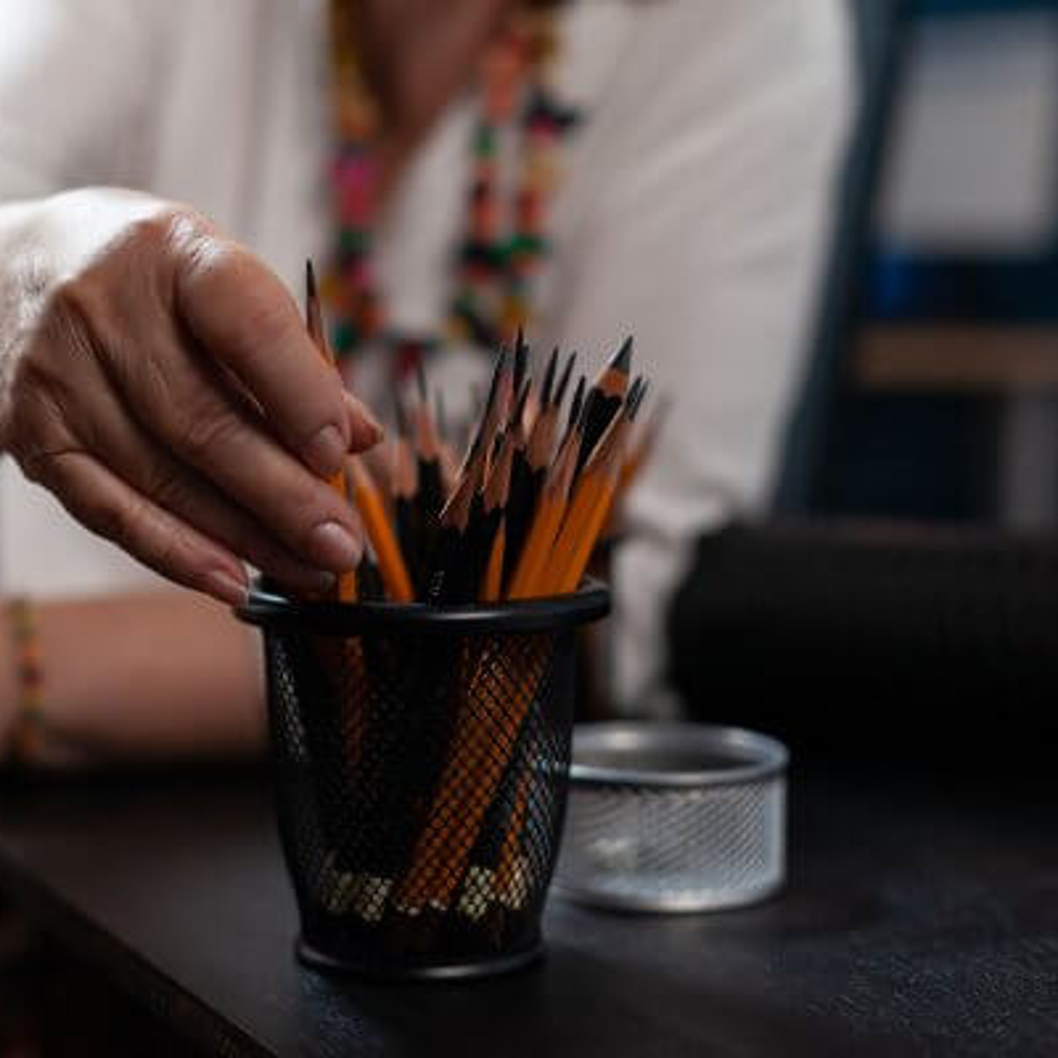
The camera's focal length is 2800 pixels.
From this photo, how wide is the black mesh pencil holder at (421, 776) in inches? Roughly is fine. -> 4
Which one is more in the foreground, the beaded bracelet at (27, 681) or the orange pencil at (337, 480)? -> orange pencil
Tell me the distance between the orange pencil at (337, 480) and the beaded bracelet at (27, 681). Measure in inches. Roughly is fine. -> 12
